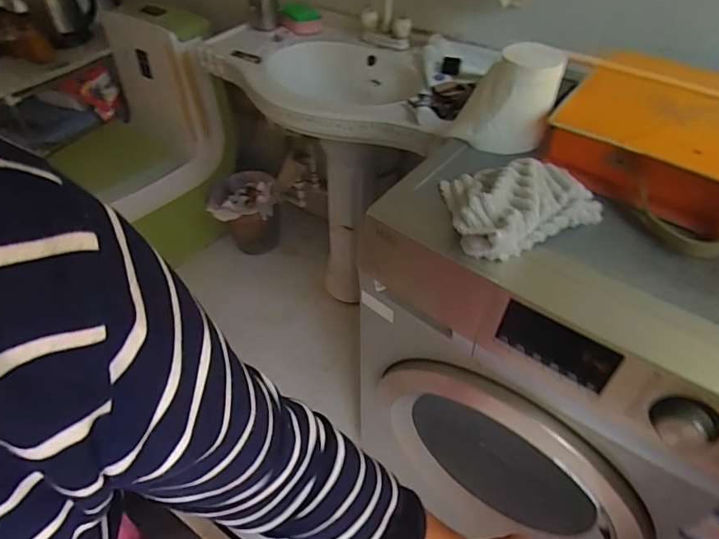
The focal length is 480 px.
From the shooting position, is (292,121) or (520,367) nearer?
(520,367)

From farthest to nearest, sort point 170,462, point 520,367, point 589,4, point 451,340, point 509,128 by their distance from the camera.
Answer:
1. point 589,4
2. point 509,128
3. point 451,340
4. point 520,367
5. point 170,462

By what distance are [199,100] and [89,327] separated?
59.55 inches

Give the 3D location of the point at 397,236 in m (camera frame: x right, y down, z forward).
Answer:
(0.052, -0.044, 0.662)

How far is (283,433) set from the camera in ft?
0.971

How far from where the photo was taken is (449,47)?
1146 millimetres

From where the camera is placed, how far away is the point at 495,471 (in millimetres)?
851

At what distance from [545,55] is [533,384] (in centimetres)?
46.3

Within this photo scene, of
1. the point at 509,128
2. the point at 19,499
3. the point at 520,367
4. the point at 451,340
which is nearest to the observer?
the point at 19,499

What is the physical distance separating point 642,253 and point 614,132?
0.174m

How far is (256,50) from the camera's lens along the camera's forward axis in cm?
127.8

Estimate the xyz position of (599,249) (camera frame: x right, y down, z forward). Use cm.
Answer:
(30.6, -2.5, 61.9)

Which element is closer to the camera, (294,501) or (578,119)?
(294,501)

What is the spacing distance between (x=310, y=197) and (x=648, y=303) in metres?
1.451

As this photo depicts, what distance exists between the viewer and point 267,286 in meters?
1.707

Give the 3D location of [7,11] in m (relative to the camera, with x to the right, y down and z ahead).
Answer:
(-1.085, -0.792, 1.480)

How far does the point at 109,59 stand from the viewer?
1622mm

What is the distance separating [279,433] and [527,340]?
382 mm

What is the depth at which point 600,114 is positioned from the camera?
2.234ft

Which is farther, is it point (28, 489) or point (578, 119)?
point (578, 119)

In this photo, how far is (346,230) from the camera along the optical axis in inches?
58.34

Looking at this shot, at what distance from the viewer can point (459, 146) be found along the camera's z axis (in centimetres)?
78.6

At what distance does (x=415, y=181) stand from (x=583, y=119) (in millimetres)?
243
